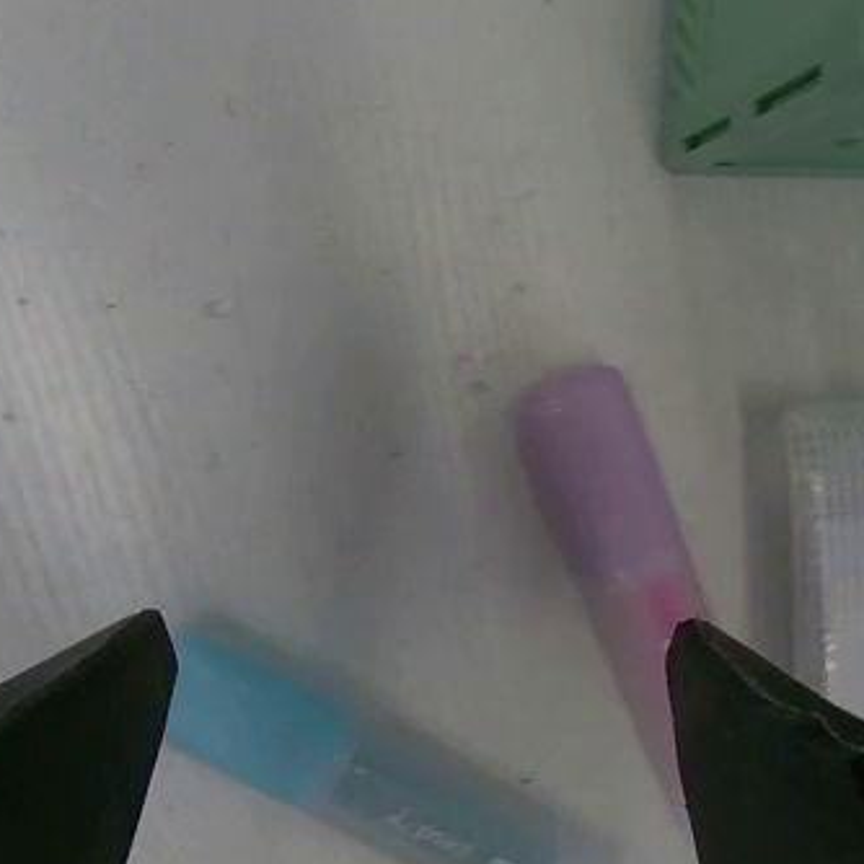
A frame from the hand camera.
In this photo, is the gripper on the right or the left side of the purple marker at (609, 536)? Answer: left
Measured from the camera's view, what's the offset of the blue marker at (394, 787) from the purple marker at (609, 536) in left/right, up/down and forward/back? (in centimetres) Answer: 4.5 to the left, then 5.4 down, then 0.4 forward
